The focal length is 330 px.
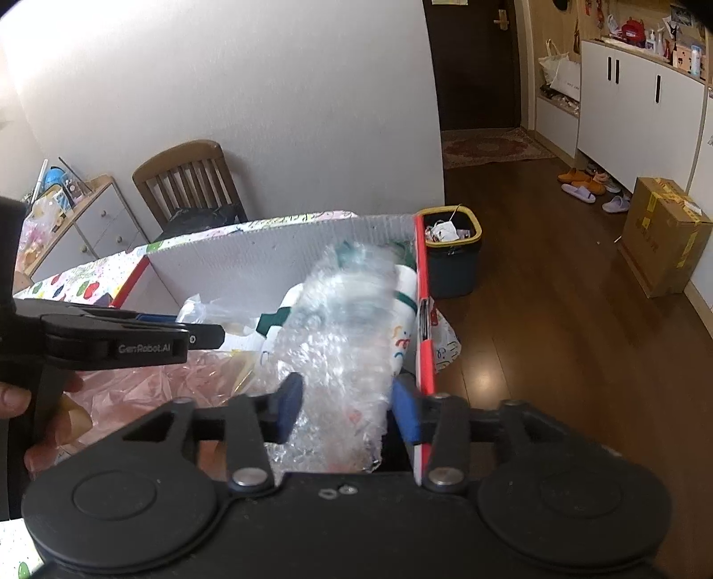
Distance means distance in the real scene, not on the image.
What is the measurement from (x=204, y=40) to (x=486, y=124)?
7.756 ft

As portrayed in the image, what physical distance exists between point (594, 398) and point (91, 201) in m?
1.923

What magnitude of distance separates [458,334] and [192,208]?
1.103m

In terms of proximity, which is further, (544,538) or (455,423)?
(455,423)

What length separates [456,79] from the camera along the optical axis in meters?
2.046

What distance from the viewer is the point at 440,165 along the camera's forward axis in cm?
111.0

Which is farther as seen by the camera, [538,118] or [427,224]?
[538,118]

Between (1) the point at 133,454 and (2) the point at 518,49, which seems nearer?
(1) the point at 133,454

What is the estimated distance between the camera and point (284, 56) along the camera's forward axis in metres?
0.810

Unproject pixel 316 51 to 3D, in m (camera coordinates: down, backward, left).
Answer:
(-0.778, -0.806, 0.101)

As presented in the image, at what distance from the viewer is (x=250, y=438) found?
6.8cm

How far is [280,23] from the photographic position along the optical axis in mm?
724

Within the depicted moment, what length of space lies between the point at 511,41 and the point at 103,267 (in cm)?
293.0

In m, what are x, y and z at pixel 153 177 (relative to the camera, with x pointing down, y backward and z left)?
(-0.483, -1.041, 0.743)

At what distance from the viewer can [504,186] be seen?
1.770 metres

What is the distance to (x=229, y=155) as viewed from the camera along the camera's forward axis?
3.444 ft

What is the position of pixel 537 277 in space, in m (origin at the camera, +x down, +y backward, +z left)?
(-0.114, -1.256, -0.804)

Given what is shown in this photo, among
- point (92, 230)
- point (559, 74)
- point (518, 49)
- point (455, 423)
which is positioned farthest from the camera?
point (518, 49)

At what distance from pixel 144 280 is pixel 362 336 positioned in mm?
266

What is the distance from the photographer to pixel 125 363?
0.127m

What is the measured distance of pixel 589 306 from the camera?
109.7 cm

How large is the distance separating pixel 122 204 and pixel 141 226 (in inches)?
5.77

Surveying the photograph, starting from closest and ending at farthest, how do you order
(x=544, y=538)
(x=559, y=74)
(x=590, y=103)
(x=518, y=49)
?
(x=544, y=538) → (x=590, y=103) → (x=559, y=74) → (x=518, y=49)
